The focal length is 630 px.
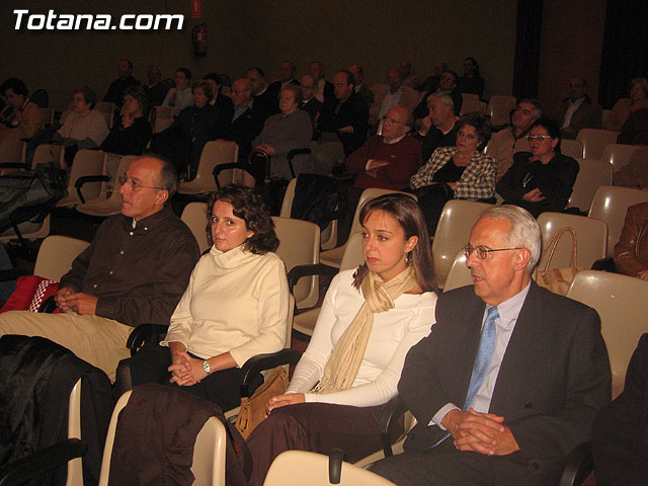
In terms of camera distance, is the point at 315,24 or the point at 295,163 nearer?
the point at 295,163

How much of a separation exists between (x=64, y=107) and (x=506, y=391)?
11.0m

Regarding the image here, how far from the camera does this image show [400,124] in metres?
4.87

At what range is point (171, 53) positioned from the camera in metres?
12.4

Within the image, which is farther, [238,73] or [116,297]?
[238,73]

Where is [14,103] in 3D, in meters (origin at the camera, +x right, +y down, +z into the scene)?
(-3.89, -1.75, 7.95)

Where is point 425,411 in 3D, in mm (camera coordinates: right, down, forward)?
(317, 524, 1965)

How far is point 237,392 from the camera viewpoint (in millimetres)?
2520

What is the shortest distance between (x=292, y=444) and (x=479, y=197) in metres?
2.82

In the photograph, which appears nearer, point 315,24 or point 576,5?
point 576,5

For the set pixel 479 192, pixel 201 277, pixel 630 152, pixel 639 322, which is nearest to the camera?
pixel 639 322

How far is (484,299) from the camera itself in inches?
80.6

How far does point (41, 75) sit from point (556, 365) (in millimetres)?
10937

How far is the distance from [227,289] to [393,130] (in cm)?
268

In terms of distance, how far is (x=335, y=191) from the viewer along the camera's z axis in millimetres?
4465

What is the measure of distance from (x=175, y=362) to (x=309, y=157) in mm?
3912

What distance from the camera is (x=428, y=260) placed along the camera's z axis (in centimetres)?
230

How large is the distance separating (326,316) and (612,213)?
7.46 feet

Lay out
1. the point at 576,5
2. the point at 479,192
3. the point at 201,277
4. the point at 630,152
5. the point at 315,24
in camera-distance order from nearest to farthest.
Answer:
1. the point at 201,277
2. the point at 479,192
3. the point at 630,152
4. the point at 576,5
5. the point at 315,24

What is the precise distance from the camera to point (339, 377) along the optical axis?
7.30 feet

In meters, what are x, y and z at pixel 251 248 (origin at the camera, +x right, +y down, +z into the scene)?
(-0.30, 0.02, 2.64)

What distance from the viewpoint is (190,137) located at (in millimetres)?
7254

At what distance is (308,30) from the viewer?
42.5ft
